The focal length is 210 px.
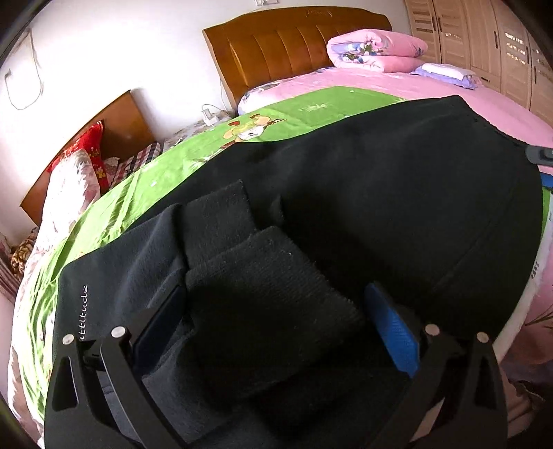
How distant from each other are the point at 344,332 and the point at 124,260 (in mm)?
168

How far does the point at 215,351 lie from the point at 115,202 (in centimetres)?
39.1

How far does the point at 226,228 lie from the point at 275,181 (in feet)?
0.278

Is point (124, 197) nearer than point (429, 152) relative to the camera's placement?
No

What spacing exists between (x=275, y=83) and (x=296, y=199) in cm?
124.1

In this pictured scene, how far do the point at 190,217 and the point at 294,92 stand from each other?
3.076ft

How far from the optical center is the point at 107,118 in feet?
3.163

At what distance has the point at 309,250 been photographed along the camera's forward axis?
13.5cm

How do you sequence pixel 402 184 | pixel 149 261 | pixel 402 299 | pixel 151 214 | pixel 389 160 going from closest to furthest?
pixel 402 299 < pixel 149 261 < pixel 402 184 < pixel 389 160 < pixel 151 214

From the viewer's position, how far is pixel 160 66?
3.161 ft

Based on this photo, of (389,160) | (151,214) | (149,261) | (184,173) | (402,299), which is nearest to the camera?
(402,299)

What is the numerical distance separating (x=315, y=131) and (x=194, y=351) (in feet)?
0.815

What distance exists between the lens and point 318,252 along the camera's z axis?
0.133m

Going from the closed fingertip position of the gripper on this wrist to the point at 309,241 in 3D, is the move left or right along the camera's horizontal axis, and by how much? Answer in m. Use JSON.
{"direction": "right", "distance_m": 0.022}

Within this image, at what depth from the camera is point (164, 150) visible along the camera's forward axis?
111.0 centimetres

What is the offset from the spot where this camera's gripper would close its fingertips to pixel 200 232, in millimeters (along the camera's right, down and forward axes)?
(-49, -32, 3)

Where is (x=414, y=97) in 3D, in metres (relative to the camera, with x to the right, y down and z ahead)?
(0.520, -0.487, 0.559)

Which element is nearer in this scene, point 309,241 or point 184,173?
point 309,241

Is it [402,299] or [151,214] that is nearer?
[402,299]

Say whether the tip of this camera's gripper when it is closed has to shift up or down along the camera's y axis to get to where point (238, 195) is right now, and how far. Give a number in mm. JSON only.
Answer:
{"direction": "up", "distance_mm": 58}

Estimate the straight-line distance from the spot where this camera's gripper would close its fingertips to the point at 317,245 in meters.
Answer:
0.037

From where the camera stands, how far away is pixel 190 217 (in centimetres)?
14.4

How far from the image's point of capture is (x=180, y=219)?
0.145 metres

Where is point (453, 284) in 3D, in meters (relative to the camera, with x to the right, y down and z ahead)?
(0.108, 0.034, 0.093)

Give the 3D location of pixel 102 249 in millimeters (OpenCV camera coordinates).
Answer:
(-168, 21, 155)

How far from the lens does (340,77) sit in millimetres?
910

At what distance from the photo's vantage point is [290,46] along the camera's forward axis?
1.072 m
